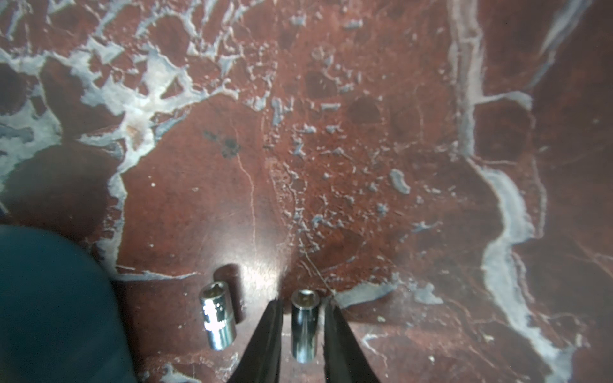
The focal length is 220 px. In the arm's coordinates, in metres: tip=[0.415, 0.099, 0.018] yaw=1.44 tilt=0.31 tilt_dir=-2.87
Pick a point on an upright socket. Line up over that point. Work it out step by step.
Upright socket: pixel (305, 328)
Going straight down, the gripper lands at: (303, 311)
Offset right in the picture ≈ 0.001 m
Offset up in the picture ≈ -0.002 m
Picture right, in the arm's axes = (cos(yaw), sin(yaw)) = (cos(1.44), sin(1.44)) = (0.130, 0.991)
Picture up, in the arm's axes = (-sin(yaw), cos(yaw)) = (-0.991, 0.130)
Move = offset right × picture right + offset up × picture up = 0.001 × (0.130, 0.991) + (-0.002) × (-0.991, 0.130) = (0.002, 0.001) m
New position = tip + move = (0.415, 0.099) + (0.002, 0.001) = (0.417, 0.100) m
Length of the move = √(0.002² + 0.001²) = 0.002 m
Lined up to begin with (within 0.02 m)? 0.002 < 0.02, so yes
